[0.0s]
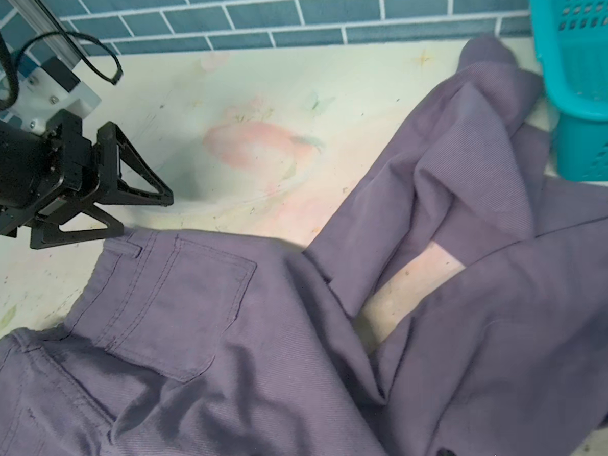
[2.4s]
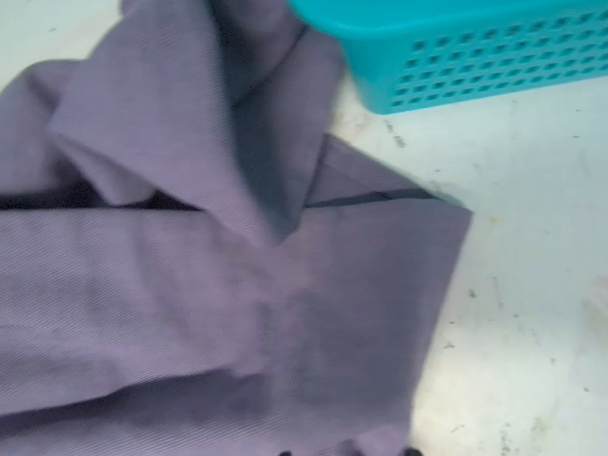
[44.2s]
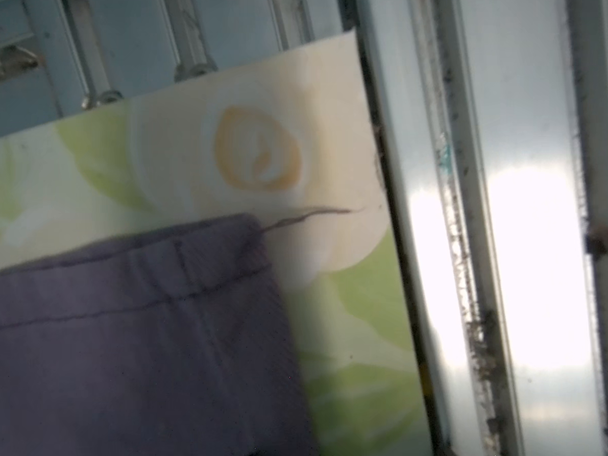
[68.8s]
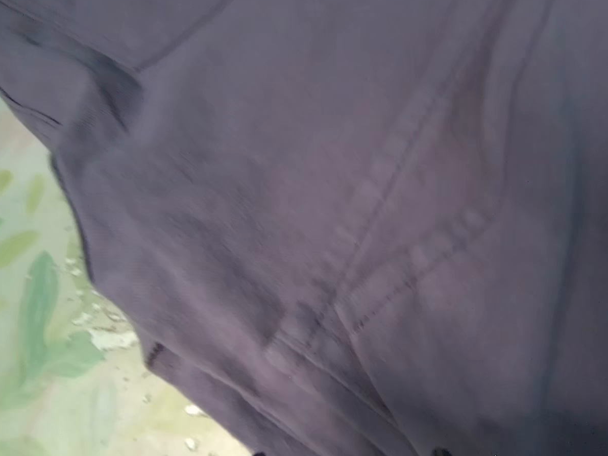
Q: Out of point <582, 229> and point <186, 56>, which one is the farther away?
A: point <186, 56>
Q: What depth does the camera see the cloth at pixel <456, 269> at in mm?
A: about 127 millimetres
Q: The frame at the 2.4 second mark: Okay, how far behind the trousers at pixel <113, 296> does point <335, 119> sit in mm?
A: about 68 millimetres
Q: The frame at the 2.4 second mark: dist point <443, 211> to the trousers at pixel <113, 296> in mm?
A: about 176 millimetres
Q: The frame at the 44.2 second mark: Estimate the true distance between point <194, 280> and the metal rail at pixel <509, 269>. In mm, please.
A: about 78 millimetres
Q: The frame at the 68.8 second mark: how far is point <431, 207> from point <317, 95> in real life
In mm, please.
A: about 78 millimetres
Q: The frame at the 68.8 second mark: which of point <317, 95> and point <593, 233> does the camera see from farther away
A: point <317, 95>
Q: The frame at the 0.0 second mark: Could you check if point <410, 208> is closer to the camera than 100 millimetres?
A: nope
